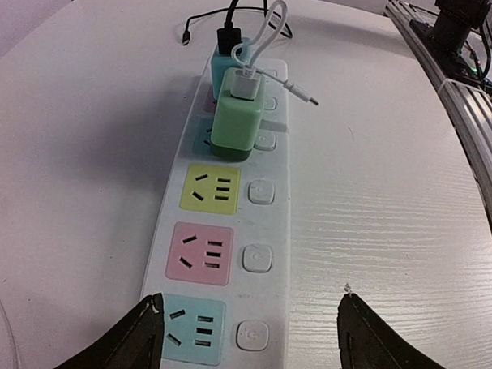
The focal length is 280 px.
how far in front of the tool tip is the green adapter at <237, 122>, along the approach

Close to 87 millimetres.

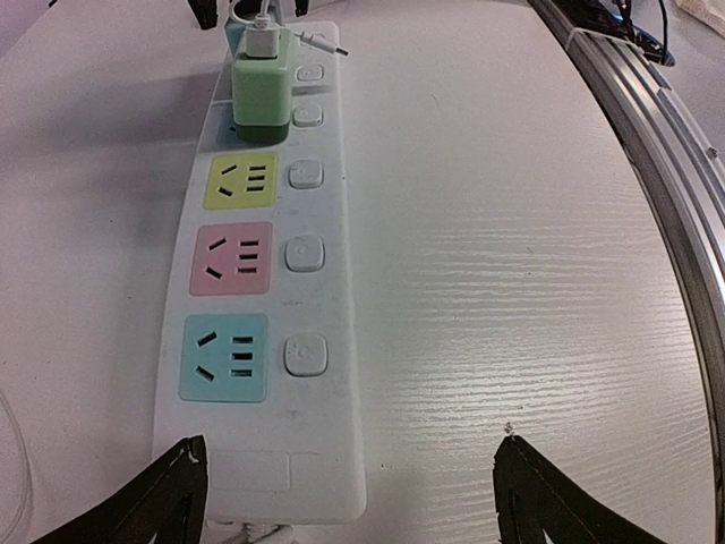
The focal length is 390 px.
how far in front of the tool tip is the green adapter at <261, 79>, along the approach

Close to 105 millimetres.

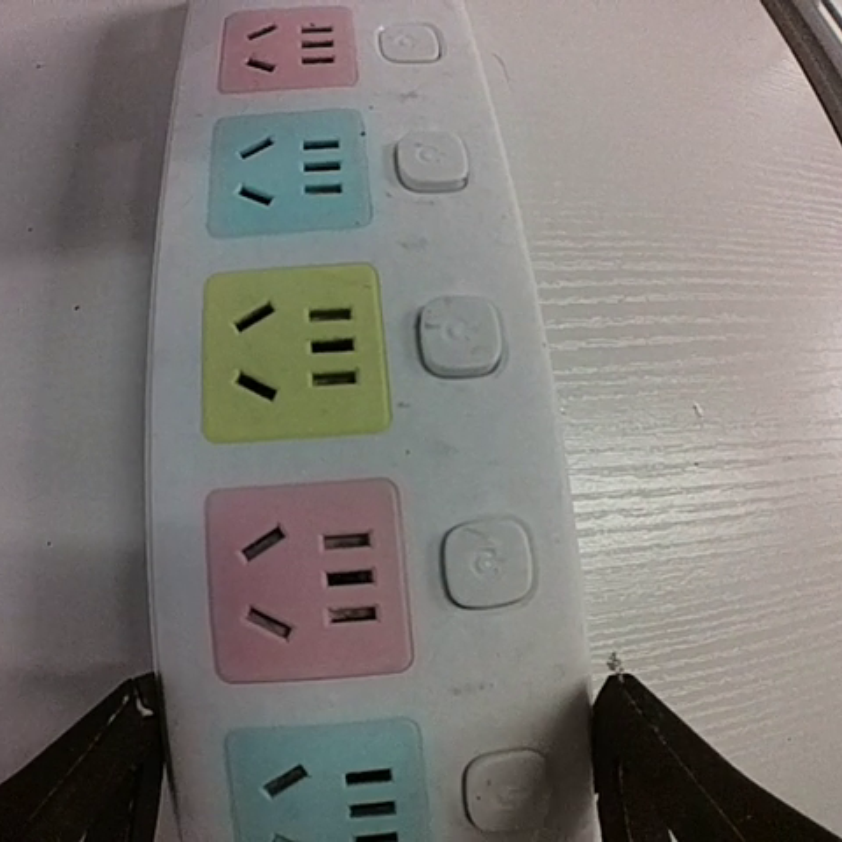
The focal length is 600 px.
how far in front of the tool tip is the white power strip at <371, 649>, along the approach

Close to 7 millimetres.

